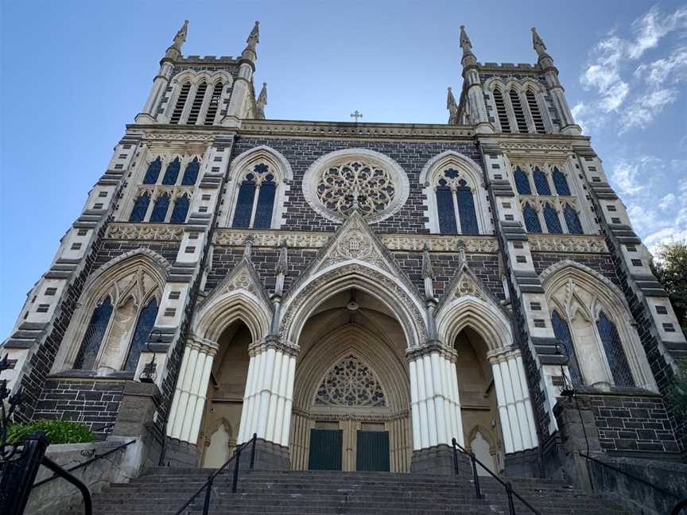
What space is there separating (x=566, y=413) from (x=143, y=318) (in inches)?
493

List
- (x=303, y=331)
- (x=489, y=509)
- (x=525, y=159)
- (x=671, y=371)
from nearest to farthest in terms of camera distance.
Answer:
(x=489, y=509) < (x=671, y=371) < (x=303, y=331) < (x=525, y=159)

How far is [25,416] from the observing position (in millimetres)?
13711

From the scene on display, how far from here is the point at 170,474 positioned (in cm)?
1151

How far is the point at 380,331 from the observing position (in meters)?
18.2

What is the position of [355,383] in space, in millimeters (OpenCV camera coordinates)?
(395, 4323, 17891)

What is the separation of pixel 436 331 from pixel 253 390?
18.3 ft

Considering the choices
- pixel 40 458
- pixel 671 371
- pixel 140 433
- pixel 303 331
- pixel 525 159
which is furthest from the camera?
pixel 525 159

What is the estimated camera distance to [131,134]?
21.8 meters

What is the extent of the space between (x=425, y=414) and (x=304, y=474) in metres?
4.43

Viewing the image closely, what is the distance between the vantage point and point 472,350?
59.9 ft

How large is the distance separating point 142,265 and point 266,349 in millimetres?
5803

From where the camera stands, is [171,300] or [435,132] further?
[435,132]

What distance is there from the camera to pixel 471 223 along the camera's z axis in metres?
19.4

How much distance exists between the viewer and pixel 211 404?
16984 millimetres

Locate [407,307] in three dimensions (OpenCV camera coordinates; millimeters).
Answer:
(1969, 1529, 16047)

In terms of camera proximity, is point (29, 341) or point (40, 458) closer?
point (40, 458)

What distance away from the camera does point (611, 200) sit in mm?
19016

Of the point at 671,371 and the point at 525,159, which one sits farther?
the point at 525,159

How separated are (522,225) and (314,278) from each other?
746 cm

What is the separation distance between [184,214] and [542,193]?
1380cm

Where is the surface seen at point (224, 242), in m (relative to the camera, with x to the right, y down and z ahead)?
(-4.13, -0.51, 18.14)

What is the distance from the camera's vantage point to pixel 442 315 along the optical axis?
52.3ft
